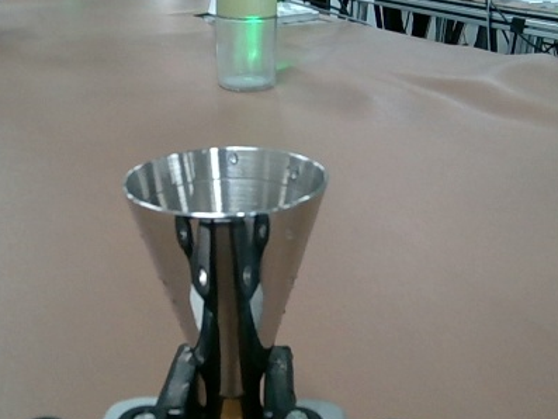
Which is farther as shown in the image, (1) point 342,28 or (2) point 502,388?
(1) point 342,28

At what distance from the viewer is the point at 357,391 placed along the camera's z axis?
0.233 meters

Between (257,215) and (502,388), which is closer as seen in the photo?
(257,215)

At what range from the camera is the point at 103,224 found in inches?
13.83

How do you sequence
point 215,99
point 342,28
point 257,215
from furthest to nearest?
point 342,28
point 215,99
point 257,215

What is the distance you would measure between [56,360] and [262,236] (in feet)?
0.557

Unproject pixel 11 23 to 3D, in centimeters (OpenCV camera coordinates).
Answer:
(-52.5, -36.6, 103.2)

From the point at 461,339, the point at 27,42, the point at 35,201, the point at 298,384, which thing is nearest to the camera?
the point at 298,384

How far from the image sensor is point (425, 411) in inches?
8.85

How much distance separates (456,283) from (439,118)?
11.55 inches

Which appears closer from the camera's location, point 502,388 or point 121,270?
point 502,388

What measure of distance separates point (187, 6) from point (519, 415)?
4.098 ft

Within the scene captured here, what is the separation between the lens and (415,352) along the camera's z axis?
25.5 cm

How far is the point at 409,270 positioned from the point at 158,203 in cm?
20.2

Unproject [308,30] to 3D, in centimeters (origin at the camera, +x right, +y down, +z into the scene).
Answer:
(5.5, -33.8, 100.6)

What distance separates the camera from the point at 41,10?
3.933 ft

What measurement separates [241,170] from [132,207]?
4.2 centimetres

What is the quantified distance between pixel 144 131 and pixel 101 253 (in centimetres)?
20.9

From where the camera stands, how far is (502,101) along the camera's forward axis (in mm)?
610

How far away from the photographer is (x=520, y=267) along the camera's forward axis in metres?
0.318

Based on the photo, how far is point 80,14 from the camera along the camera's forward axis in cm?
114.3

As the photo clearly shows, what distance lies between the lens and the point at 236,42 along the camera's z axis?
0.612 m

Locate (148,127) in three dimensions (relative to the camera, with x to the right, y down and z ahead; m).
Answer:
(-0.125, -0.079, 0.516)
